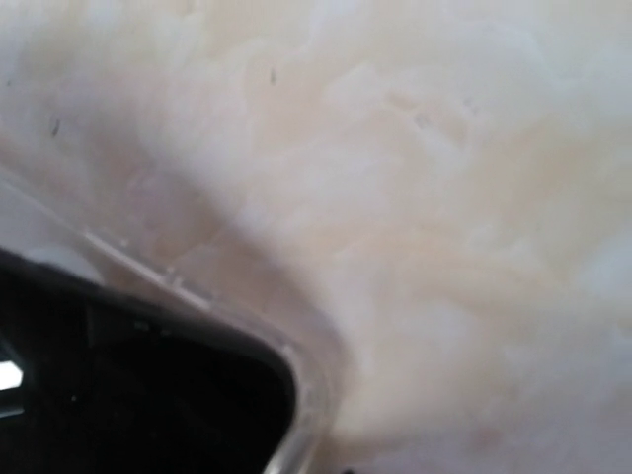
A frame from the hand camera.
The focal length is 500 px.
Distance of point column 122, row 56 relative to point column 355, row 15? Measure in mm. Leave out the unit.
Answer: 68
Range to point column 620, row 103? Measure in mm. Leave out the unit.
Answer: 83
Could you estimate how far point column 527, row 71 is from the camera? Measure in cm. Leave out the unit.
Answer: 9.0
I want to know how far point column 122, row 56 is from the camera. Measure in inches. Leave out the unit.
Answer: 5.2
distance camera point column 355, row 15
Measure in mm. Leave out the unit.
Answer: 106
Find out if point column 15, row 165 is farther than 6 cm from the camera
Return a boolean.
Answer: true
